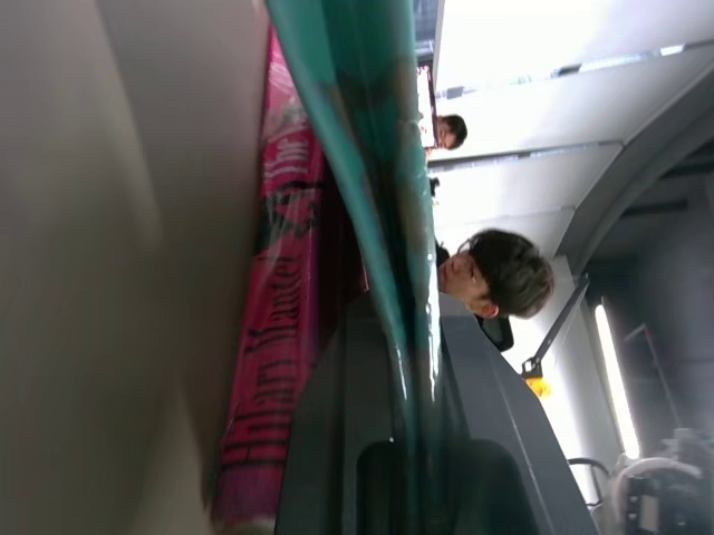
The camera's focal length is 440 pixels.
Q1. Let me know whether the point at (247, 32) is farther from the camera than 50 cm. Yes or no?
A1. no

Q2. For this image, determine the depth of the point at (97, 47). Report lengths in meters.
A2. 0.089 m

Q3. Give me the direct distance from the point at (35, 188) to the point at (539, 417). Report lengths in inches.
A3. 3.4 in

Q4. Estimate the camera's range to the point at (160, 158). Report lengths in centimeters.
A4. 10.7 cm

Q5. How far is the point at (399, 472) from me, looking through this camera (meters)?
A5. 0.062 m

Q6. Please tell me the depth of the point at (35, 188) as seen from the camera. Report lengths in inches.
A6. 2.7 in

